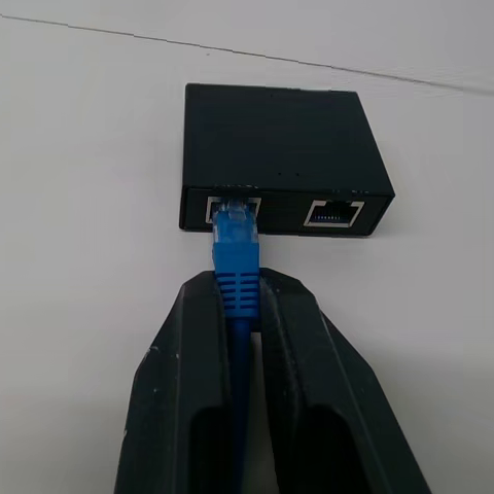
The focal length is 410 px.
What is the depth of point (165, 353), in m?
0.07
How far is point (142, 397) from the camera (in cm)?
6.2
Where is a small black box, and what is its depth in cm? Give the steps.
Position in the image: (294, 151)
Edges: (184, 156), (384, 165)
Apparent span = √((384 − 184)² + (165 − 156)²) = 200 px
Physical span ≈ 5.3 cm
Depth = focal length × physical span / apparent span = 410 × 5.3 / 200 = 10.9 cm
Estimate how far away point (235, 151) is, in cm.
10.6
